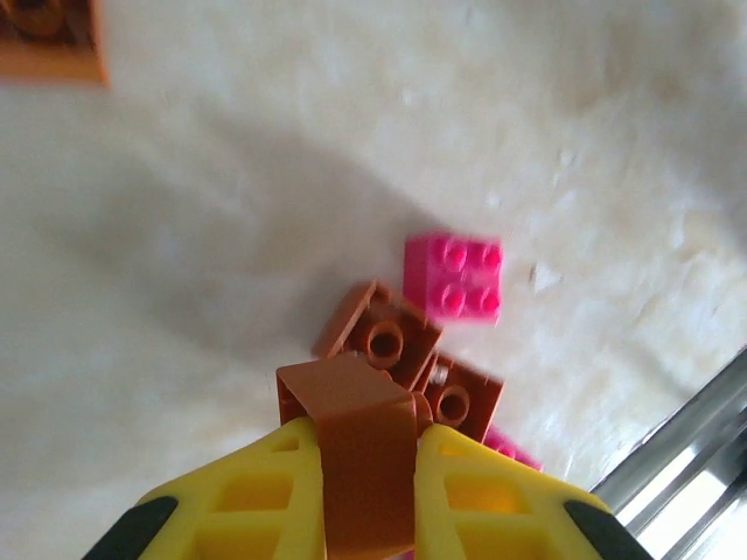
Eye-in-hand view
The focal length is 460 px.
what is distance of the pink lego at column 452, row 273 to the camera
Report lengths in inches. About 7 in from the camera.
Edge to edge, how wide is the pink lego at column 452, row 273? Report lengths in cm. Roughly 4 cm.
